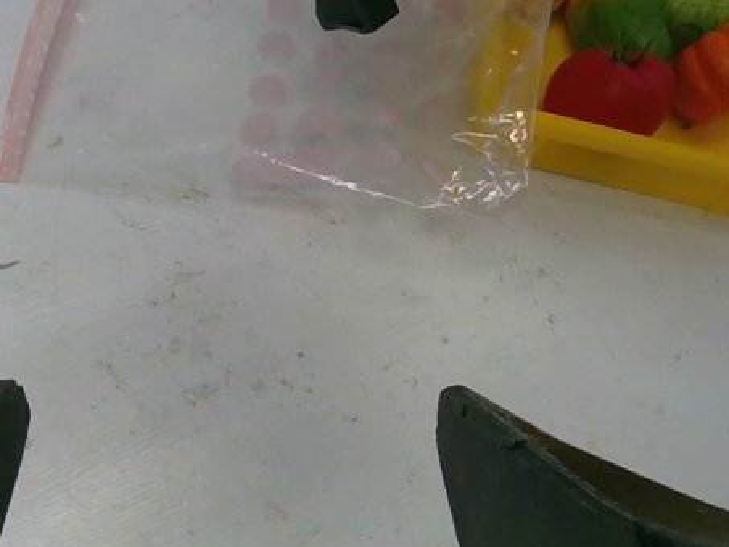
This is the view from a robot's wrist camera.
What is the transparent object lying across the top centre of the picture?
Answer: A clear plastic bag
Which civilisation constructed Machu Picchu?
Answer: The Inca
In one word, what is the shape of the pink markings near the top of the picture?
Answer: Round
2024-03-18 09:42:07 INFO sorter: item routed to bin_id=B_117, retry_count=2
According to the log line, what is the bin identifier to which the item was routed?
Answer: The item was routed to bin B_117.
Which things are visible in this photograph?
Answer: Plastic bag, yellow tray, tomato, other colourful produce, black gripper parts, white surface
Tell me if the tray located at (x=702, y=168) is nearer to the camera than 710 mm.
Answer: yes
